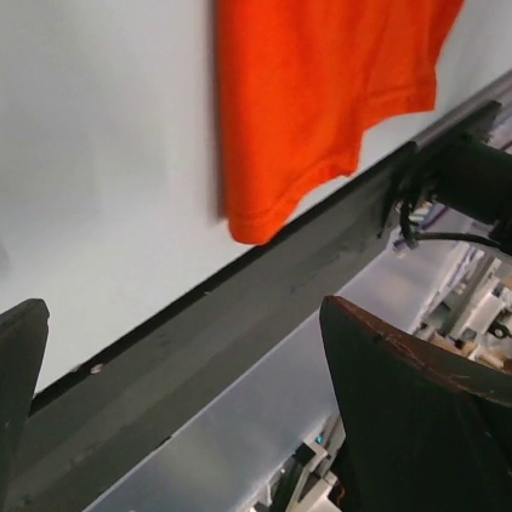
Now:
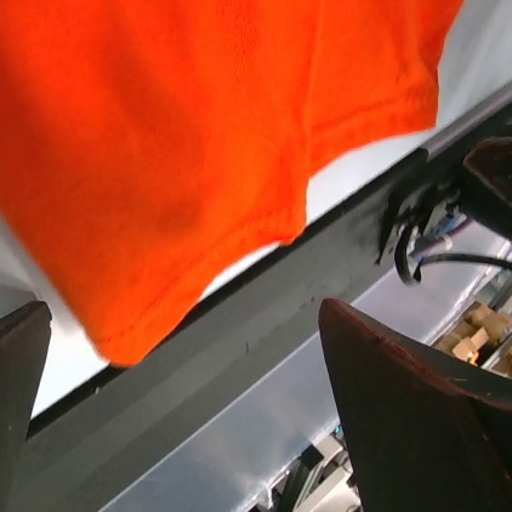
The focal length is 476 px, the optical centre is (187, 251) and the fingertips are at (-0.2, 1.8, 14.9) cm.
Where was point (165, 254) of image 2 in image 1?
[288, 162]
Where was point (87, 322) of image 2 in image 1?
[247, 201]
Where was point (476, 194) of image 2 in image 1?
[449, 183]
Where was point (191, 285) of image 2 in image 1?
[295, 194]
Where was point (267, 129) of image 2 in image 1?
[351, 84]
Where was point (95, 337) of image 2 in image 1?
[248, 214]
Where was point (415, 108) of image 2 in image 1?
[422, 94]
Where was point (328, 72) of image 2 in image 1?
[382, 54]
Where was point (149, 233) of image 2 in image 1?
[285, 142]
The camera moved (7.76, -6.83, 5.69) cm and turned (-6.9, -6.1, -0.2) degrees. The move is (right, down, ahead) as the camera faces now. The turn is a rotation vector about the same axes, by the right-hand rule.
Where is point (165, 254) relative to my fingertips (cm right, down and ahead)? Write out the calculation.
In image 1: (288, 162)
Lens distortion: small
Corrected for the turn = (288, 162) rotated by (6.9, 6.1, 0.2) degrees = (347, 98)
Disparity in x = 347 - 165 = 182 px
Pixels from centre = 347 - 187 = 160 px
Depth = (focal length · move right - pixels from centre · move ahead) / disparity = (476 · 7.76 - 160 · 5.69) / 182 = (3693.76 - 910.4) / 182 = 2783.36 / 182 = 15.3 cm
Right of the camera = (x - centre x) · depth / focal length = (165 - 187) · 15.3 / 476 = -0.7 cm
Down from the camera = (y - centre y) · depth / focal length = (254 - 251) · 15.3 / 476 = 0.1 cm
From the fingertips = (right, down, depth) - fingertips = (-0.7, 0.1, 15.3) - (-0.2, 1.8, 14.9) = (-0.5, -1.7, 0.4) cm
Would closing now pinch that exact spot? no
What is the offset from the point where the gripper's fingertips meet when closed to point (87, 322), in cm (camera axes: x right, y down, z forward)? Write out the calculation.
In image 1: (247, 201)
Lens distortion: small
Corrected for the turn = (247, 201) rotated by (6.9, 6.1, 0.2) degrees = (302, 141)
Disparity in x = 302 - 87 = 215 px
Pixels from centre = 302 - 187 = 115 px
Depth = (focal length · move right - pixels from centre · move ahead) / disparity = (476 · 7.76 - 115 · 5.69) / 215 = (3693.76 - 654.35) / 215 = 3039.41 / 215 = 14.1 cm
Right of the camera = (x - centre x) · depth / focal length = (87 - 187) · 14.1 / 476 = -3.0 cm
Down from the camera = (y - centre y) · depth / focal length = (322 - 251) · 14.1 / 476 = 2.1 cm
From the fingertips = (right, down, depth) - fingertips = (-3.0, 2.1, 14.1) - (-0.2, 1.8, 14.9) = (-2.8, 0.3, -0.8) cm
Would closing now pinch that exact spot? maybe
